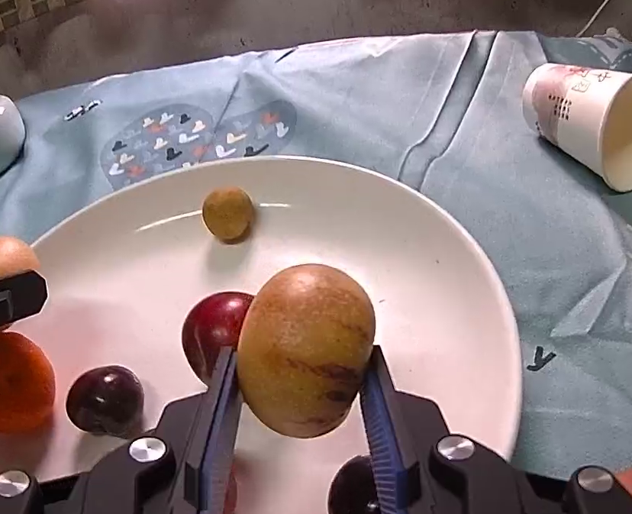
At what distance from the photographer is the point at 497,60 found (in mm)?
372

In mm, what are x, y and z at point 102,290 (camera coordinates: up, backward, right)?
(-19, -239, -117)

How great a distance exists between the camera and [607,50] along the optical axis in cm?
35.3

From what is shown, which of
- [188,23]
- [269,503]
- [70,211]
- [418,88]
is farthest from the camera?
[188,23]

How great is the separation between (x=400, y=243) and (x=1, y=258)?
17.8 cm

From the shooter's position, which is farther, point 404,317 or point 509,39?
point 509,39

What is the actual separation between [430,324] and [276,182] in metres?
0.120

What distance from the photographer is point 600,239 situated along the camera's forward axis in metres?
0.207

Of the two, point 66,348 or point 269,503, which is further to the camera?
point 66,348

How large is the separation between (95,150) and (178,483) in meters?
0.362

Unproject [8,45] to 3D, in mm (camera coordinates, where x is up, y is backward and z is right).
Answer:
(570, -981, -834)

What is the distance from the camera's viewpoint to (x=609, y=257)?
198mm

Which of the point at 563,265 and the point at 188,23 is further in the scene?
the point at 188,23

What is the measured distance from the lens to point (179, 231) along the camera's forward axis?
26.0cm

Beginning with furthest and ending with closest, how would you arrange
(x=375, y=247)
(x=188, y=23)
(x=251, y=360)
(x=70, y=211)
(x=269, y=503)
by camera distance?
(x=188, y=23) > (x=70, y=211) > (x=375, y=247) > (x=269, y=503) > (x=251, y=360)

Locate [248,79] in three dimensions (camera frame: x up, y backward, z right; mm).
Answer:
(160, -399, -60)

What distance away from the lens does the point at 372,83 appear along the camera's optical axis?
37.6cm

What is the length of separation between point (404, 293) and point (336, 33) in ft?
2.741

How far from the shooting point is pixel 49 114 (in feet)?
1.572

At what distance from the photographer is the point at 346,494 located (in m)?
0.126

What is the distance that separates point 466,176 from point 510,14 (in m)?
0.736

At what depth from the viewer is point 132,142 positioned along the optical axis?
36.8cm

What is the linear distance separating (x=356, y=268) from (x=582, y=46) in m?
0.348
